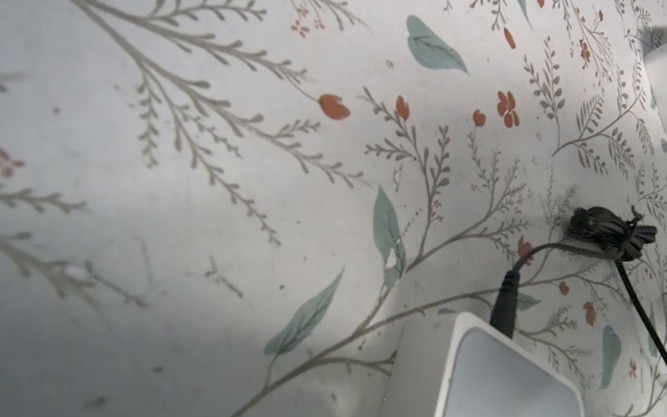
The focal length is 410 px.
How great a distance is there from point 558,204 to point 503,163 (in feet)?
0.141

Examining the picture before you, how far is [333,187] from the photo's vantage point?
11.9 cm

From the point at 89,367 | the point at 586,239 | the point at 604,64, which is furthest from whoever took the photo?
the point at 604,64

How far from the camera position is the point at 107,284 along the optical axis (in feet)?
0.289

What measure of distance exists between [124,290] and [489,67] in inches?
6.17

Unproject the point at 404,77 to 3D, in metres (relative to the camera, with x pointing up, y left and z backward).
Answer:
(0.042, -0.026, -0.145)

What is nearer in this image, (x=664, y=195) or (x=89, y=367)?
(x=89, y=367)

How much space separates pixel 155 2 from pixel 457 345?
0.343ft

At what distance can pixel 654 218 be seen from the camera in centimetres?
24.5

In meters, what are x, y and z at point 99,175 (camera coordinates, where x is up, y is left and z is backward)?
(0.005, 0.045, -0.093)

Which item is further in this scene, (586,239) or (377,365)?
(586,239)

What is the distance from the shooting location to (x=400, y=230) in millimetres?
128

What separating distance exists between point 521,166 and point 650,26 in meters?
0.277

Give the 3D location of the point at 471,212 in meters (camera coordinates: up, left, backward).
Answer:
(-0.001, -0.053, -0.147)

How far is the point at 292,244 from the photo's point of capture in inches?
4.29

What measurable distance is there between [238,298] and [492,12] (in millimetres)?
166

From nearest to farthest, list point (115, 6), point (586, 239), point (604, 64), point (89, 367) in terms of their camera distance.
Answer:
point (89, 367), point (115, 6), point (586, 239), point (604, 64)

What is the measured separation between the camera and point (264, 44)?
0.393ft

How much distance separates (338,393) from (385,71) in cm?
9.7

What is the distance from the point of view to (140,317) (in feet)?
0.292

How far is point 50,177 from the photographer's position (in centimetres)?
8.9

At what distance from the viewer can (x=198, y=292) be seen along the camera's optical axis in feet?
0.312

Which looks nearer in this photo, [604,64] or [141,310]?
[141,310]
